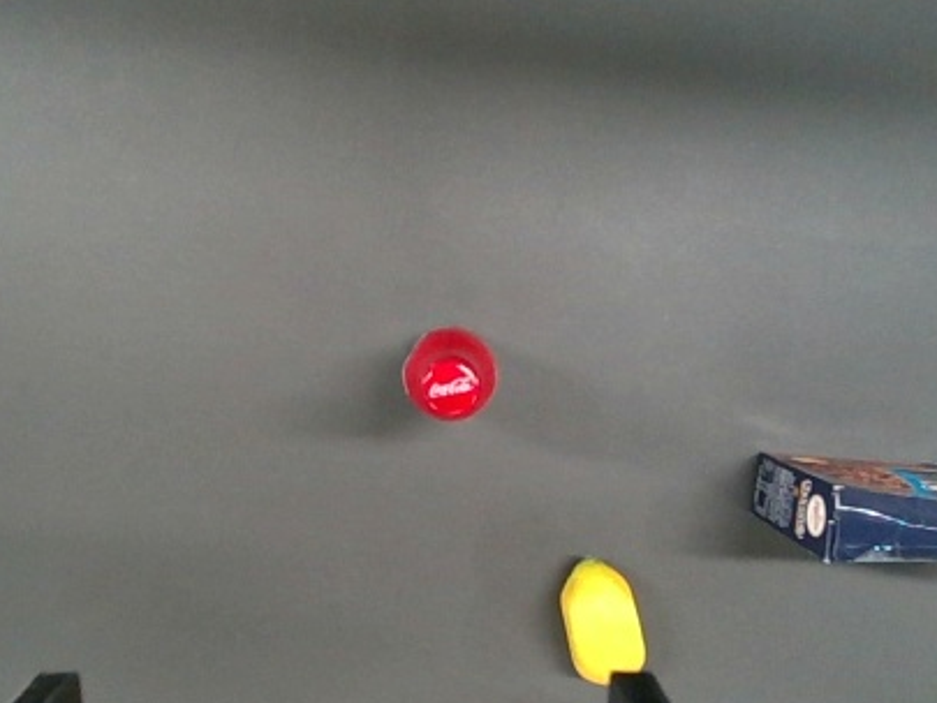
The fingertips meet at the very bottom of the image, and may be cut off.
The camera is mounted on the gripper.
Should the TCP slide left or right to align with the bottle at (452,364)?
Confirmed: right.
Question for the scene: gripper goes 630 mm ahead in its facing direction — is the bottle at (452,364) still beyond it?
No
